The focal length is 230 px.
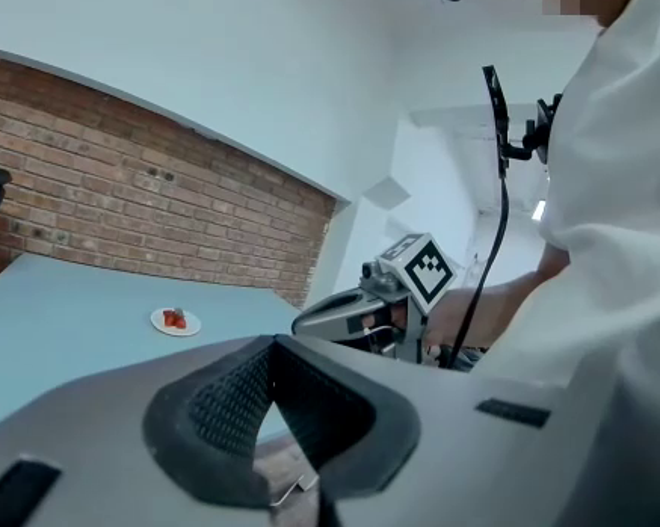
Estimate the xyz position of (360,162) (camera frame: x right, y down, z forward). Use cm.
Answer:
(21.7, -65.2, 142.3)

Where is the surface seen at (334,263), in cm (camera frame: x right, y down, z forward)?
(3.1, 0.1, 153.8)

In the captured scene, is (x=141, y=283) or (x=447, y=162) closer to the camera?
(x=141, y=283)

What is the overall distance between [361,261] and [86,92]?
1.769m

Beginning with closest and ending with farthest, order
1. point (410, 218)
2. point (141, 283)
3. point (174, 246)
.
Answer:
point (141, 283)
point (174, 246)
point (410, 218)

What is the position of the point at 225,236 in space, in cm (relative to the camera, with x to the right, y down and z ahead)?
(-50.3, -12.6, 102.1)

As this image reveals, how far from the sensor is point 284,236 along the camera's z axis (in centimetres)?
131.6

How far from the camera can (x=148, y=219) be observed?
722mm

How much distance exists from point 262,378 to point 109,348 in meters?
0.552

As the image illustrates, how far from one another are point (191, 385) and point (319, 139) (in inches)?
49.40

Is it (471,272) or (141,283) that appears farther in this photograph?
(471,272)

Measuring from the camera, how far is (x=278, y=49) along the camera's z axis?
75.6cm

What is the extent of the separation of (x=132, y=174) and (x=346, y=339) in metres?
0.940

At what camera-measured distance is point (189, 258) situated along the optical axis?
912mm

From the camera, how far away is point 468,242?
4538 mm

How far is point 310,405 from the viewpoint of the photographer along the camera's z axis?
90mm

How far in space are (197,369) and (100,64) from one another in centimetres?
95.0

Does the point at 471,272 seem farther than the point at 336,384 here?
Yes

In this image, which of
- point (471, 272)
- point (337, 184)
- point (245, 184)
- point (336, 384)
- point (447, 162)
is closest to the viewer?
point (336, 384)

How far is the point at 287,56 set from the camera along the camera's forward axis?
0.804 meters

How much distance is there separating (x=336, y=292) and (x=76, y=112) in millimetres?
1635

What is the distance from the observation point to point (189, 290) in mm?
848

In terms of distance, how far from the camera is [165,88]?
502mm
